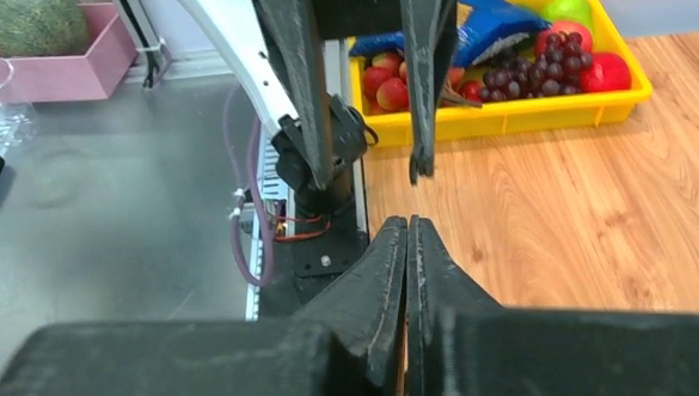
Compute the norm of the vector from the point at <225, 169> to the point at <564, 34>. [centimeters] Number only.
48
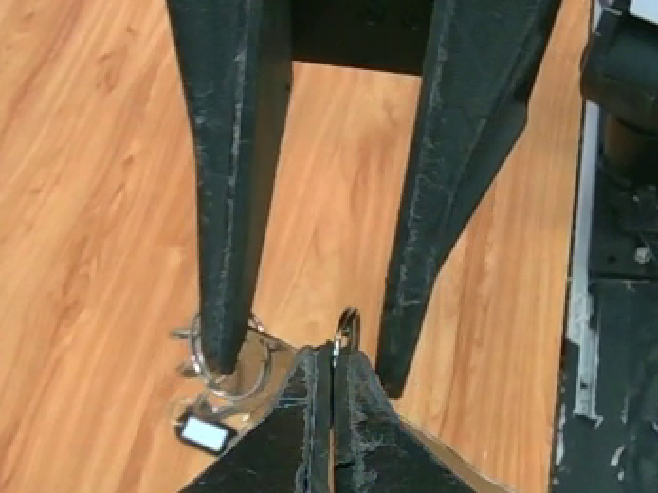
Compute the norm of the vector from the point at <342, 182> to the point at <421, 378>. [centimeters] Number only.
18
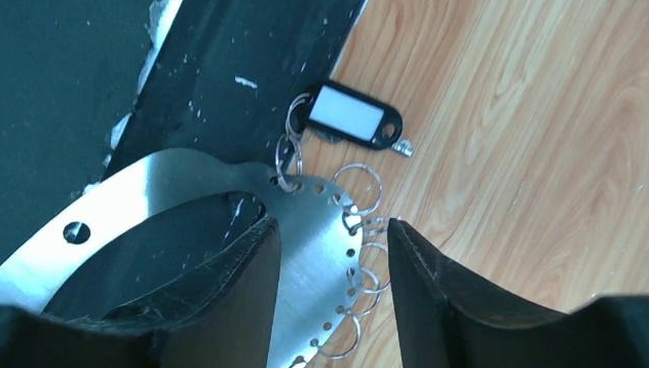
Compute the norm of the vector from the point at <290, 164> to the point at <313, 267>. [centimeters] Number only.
5
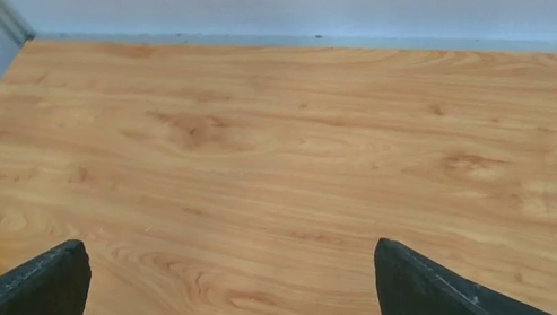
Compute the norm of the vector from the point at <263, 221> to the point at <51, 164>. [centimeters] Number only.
33
